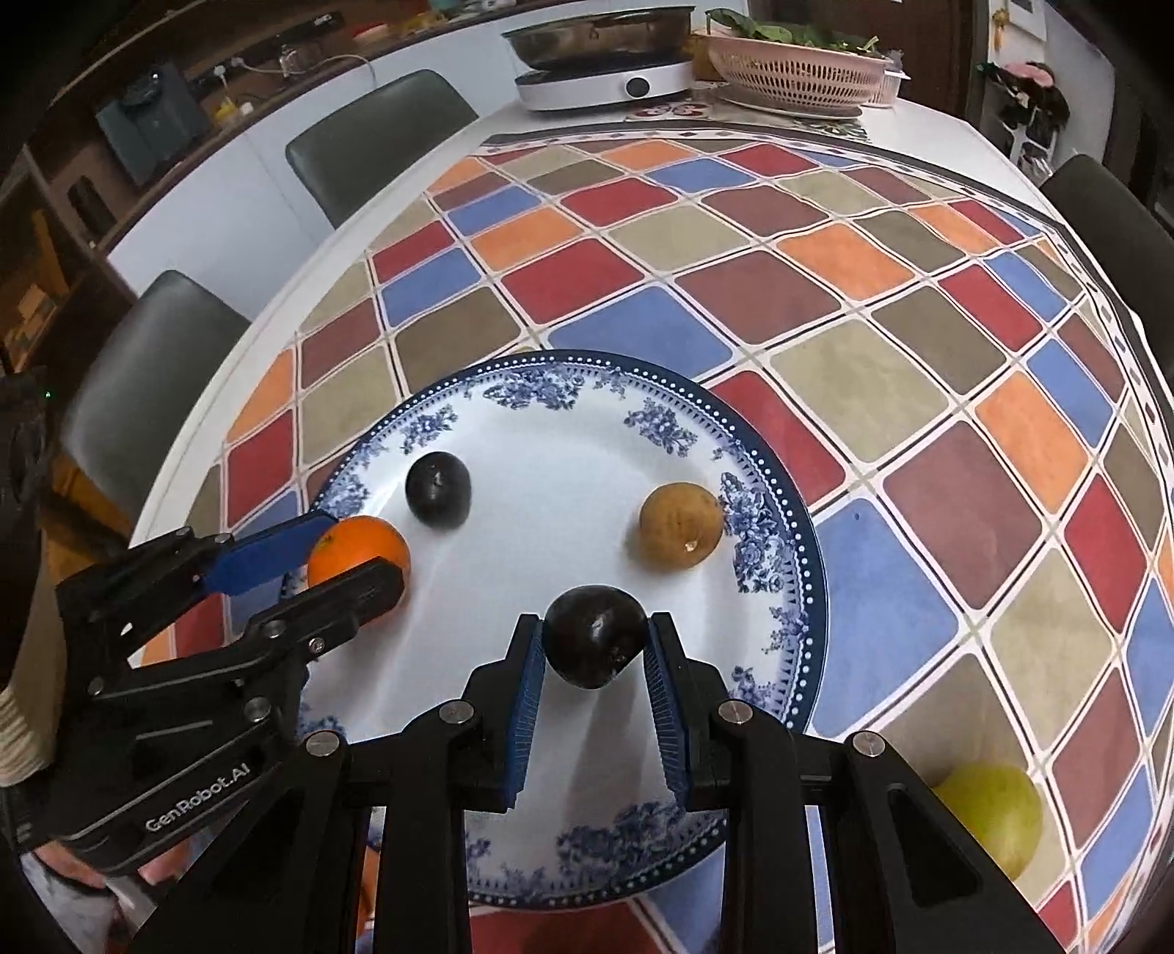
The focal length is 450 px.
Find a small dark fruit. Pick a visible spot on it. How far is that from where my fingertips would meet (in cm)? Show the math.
Where the fingertips would meet: pixel (597, 630), depth ≈ 12.9 cm
Small dark fruit: pixel (596, 627), depth ≈ 10.7 cm
Ahead = object depth - fingertip depth = 10.7 - 12.9 = -2.2 cm
Right of the fingertips ≈ 0.0 cm
Down from the fingertips ≈ -0.7 cm
Distance = √(ahead² + right² + down²) = √((-2.2)² + 0.0² + (-0.7)²) = 2.3 cm
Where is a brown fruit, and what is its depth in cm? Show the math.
Location: (682, 518)
Opposite edges: (681, 482), (681, 568)
Span in pixels = 568 - 482 = 86 px
Actual span ≈ 2.7 cm
Depth = focal length · actual span / span in pixels = 450 · 2.7 / 86 = 14.1 cm
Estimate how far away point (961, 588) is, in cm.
12.9
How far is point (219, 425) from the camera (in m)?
0.270
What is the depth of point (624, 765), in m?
0.126
